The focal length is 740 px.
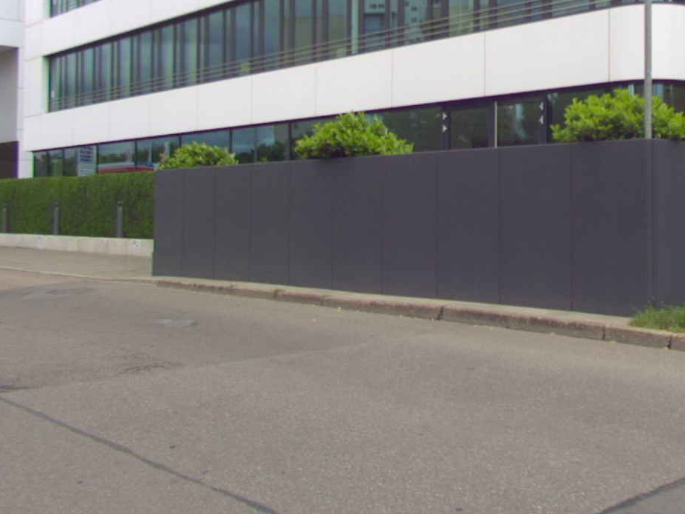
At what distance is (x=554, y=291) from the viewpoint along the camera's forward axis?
8176mm

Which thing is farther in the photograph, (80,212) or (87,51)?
(87,51)

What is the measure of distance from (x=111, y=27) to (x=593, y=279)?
23.2 metres

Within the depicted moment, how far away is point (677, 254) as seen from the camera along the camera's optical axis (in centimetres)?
740

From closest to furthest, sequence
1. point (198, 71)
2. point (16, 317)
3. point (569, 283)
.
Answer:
point (569, 283) → point (16, 317) → point (198, 71)

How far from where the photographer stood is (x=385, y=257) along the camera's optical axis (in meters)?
10.2

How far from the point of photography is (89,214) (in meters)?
23.2

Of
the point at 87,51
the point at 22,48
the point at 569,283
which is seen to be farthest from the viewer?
the point at 22,48

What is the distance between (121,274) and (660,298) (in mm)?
11290

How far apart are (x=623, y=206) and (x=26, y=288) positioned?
10.7 m

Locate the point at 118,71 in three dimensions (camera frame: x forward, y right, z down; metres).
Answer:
(27.09, -7.65, -6.27)

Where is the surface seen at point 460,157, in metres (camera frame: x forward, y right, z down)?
(9.12, 1.47, -1.19)

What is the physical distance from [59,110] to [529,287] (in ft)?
85.4

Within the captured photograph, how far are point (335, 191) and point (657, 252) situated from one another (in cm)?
495

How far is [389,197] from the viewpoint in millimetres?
10046

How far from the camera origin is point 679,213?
743 centimetres

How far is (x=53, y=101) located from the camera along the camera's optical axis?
31.2m

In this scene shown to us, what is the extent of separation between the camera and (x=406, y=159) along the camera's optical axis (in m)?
9.78

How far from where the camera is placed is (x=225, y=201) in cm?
1288

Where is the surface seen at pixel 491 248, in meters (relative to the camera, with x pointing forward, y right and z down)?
(8.82, 1.80, -0.08)

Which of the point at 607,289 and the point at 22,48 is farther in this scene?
the point at 22,48

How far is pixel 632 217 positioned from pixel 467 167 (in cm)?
227

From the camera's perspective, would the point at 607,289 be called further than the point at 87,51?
No
